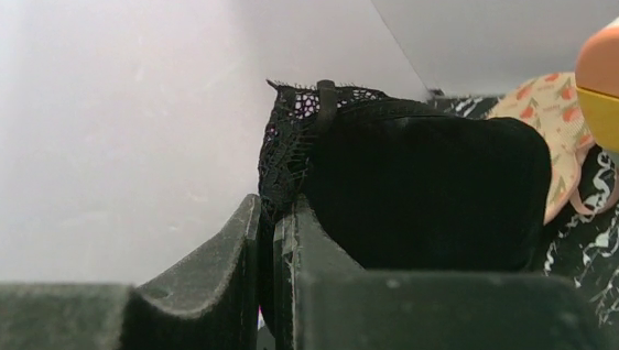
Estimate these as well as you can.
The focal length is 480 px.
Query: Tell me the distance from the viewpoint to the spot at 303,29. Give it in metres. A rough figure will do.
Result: 0.83 metres.
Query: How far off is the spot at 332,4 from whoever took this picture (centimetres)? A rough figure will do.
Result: 85 centimetres.
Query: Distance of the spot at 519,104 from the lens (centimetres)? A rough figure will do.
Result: 71 centimetres.
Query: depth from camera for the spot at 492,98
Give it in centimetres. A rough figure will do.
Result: 85 centimetres.
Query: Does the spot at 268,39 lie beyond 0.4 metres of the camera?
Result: Yes.
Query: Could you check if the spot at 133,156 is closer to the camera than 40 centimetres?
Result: No.
